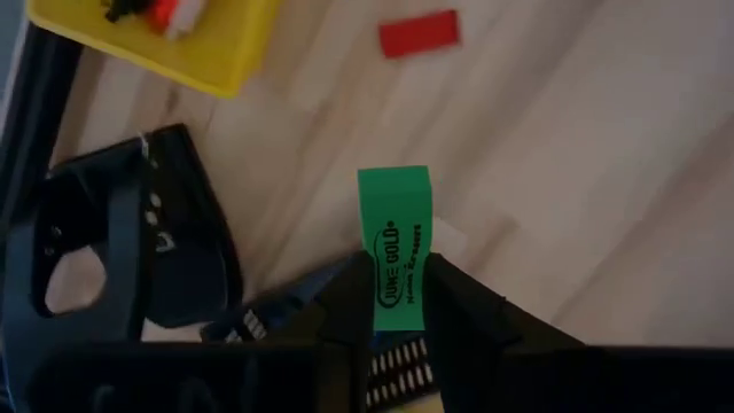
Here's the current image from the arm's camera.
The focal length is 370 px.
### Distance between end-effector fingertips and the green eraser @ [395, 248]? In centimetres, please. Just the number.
1.4

